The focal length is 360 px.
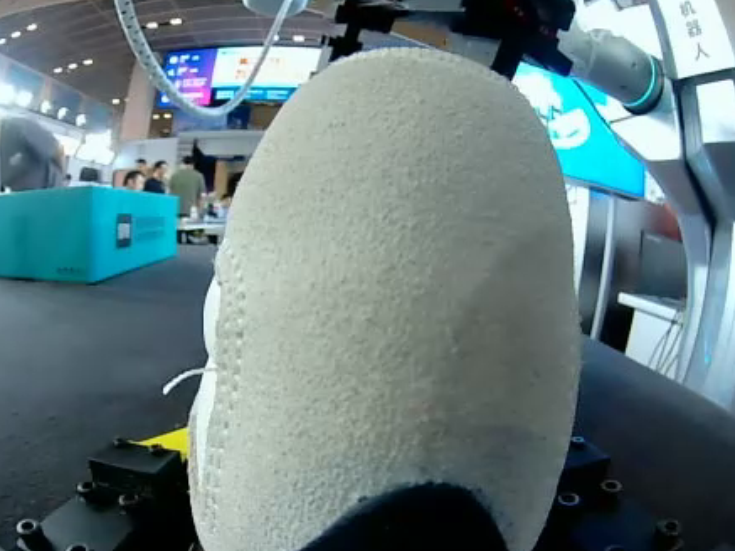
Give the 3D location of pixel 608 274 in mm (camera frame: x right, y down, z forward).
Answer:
(1336, -17, 1652)

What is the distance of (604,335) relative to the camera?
1.722 m

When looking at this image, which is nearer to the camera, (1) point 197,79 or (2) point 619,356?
(2) point 619,356

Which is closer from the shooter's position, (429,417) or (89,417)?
(429,417)

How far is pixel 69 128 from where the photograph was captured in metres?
4.181

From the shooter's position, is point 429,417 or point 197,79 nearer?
point 429,417

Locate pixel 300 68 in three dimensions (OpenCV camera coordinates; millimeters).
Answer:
(-1220, -3926, 5809)

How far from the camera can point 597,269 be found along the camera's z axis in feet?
5.819

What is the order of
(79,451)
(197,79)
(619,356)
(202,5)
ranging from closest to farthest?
(79,451) < (619,356) < (202,5) < (197,79)

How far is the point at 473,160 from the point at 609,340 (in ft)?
7.226

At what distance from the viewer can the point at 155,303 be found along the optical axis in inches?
13.66

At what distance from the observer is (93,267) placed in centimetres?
39.2

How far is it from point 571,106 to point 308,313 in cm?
191.5

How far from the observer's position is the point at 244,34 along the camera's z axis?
549.2 cm

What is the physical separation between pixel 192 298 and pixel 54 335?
19.2 centimetres

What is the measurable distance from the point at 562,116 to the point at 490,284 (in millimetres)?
1853

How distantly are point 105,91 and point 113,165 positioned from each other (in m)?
1.594

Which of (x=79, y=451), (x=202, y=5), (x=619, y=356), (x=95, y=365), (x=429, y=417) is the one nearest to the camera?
(x=429, y=417)

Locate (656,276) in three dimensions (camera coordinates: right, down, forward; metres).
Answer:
(1.594, -0.013, 1.480)

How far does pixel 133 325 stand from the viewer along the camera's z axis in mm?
271

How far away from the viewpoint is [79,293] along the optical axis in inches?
13.32

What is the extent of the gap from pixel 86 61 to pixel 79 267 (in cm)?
720.9

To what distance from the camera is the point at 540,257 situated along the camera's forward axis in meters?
0.048
